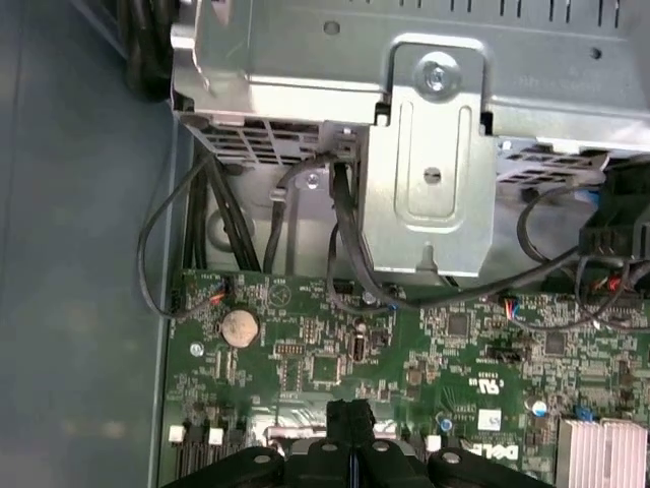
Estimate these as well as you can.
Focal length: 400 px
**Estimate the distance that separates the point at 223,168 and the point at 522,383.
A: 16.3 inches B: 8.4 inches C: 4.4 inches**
B

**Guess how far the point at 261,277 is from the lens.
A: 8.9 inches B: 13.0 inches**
A

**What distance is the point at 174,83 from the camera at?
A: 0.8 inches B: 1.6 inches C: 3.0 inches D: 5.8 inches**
D

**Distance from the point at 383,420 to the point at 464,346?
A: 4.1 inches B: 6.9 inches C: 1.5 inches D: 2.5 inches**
D

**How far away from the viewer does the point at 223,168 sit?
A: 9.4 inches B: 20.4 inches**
A

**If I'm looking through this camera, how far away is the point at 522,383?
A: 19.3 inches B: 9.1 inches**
B

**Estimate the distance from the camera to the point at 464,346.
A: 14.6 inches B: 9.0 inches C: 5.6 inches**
B

